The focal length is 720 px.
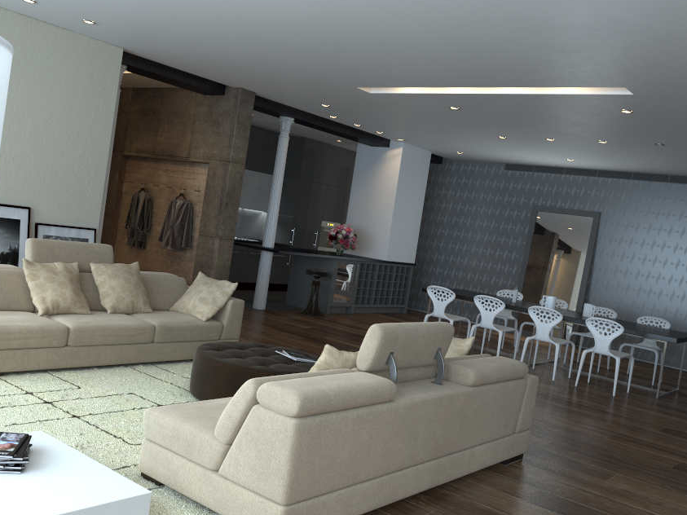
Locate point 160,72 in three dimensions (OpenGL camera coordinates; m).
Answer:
(-2.21, 2.22, -8.69)

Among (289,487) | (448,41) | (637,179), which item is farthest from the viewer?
(637,179)

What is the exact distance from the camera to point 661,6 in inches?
169

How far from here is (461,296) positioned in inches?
386

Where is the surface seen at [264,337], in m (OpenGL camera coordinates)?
(-0.92, -0.93, -8.42)

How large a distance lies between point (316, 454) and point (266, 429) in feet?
0.81

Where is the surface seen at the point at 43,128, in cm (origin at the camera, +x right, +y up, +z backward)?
(-306, 132, -736)

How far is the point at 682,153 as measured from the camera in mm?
9294

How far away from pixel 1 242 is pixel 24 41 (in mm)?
1989

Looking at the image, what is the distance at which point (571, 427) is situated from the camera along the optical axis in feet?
20.5

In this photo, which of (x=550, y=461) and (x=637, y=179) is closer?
(x=550, y=461)

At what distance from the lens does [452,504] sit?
398cm

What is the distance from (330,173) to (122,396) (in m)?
9.89

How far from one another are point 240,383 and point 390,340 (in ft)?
5.30

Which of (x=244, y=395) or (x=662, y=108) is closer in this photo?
(x=244, y=395)

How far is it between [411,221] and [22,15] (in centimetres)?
753

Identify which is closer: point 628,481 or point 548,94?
point 628,481

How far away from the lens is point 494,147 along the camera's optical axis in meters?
11.4

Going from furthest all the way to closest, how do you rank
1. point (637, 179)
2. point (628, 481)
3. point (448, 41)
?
point (637, 179) → point (448, 41) → point (628, 481)

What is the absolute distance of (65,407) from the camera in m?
4.62

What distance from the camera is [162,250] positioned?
10.3 metres

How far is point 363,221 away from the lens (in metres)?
12.8

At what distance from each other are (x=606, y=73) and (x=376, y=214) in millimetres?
6931
